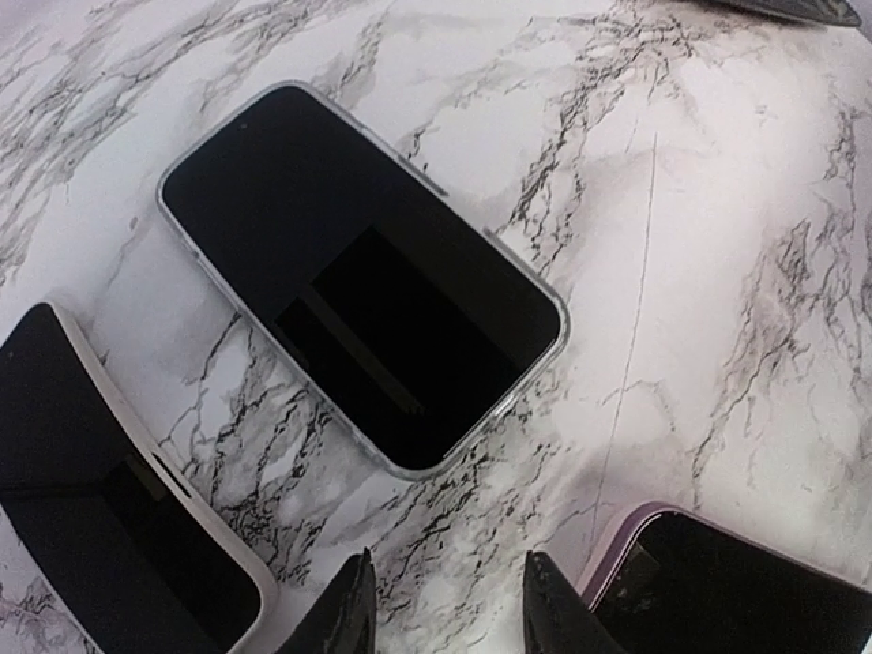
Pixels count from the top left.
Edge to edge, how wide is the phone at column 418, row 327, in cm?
7.2 cm
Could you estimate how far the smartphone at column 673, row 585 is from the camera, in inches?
4.3 in
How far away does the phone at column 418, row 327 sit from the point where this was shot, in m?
0.137 m
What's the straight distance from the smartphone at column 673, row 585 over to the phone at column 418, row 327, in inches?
4.3 in
